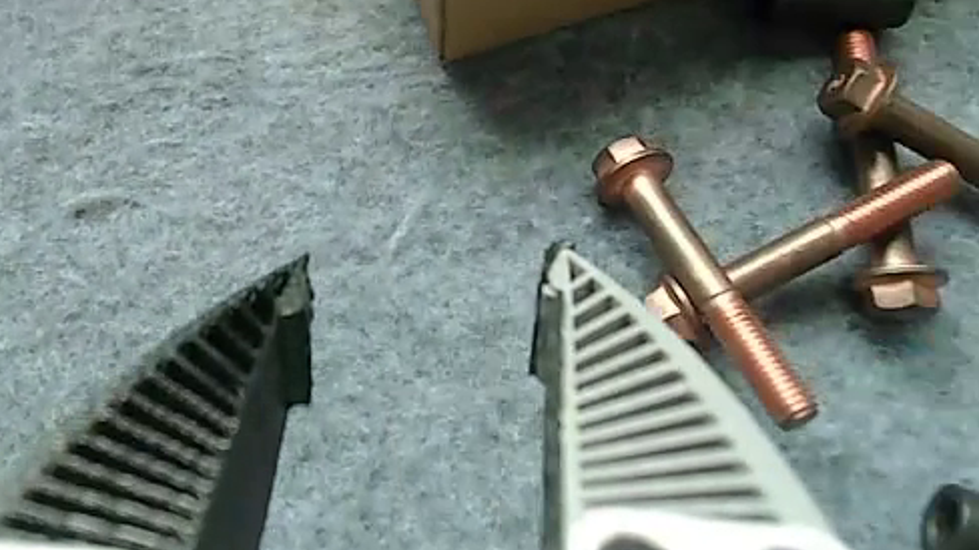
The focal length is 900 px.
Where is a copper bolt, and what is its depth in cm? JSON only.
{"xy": [630, 171], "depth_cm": 21.8}
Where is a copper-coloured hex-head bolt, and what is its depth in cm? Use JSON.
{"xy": [859, 97], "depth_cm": 20.9}
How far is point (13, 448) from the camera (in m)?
0.226
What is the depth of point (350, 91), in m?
0.249
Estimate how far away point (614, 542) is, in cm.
7.8
